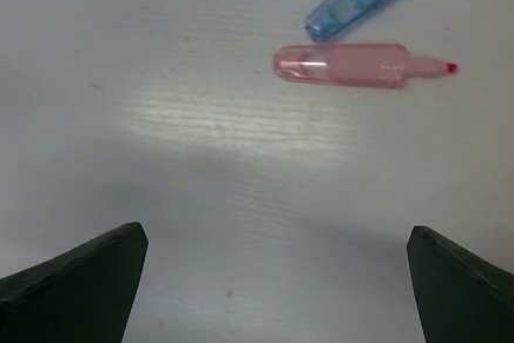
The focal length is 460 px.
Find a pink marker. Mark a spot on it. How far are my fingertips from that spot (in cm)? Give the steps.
Where the fingertips would meet: pixel (273, 237), depth ≈ 14.9 cm
Pink marker: pixel (335, 64), depth ≈ 29.3 cm
Forward = object depth - fingertip depth = 29.3 - 14.9 = 14.4 cm
Right of the fingertips ≈ 3.3 cm
Down from the fingertips ≈ -9.1 cm
Distance = √(forward² + right² + down²) = √(14.4² + 3.3² + (-9.1)²) = 17.4 cm
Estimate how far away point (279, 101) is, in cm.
31.0
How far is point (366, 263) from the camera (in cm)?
30.1
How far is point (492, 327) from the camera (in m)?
0.089
